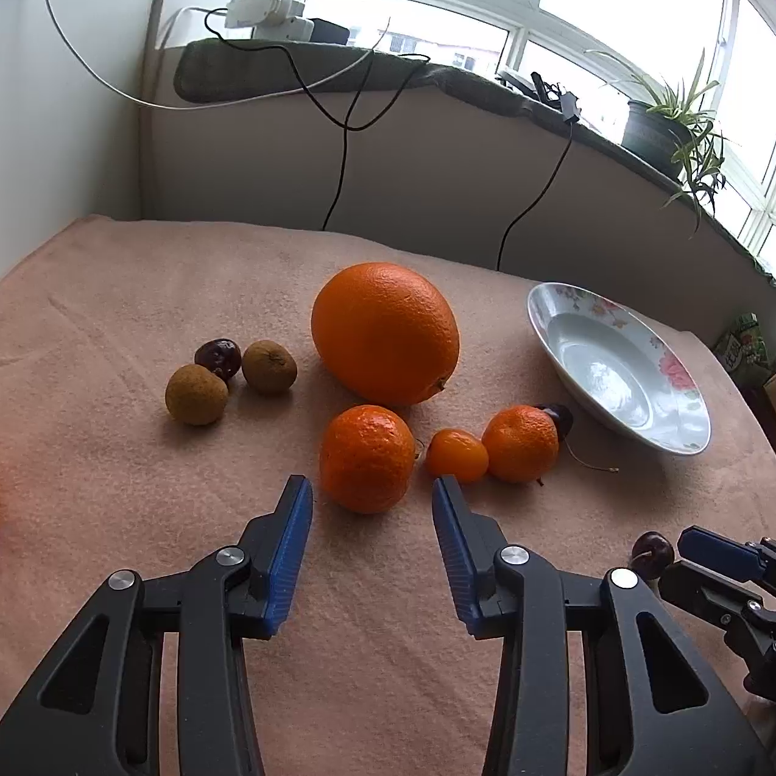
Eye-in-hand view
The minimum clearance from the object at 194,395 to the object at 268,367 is 0.014 m.
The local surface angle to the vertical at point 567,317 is 60°.
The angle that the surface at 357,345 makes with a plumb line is 22°.
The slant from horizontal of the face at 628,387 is 4°.
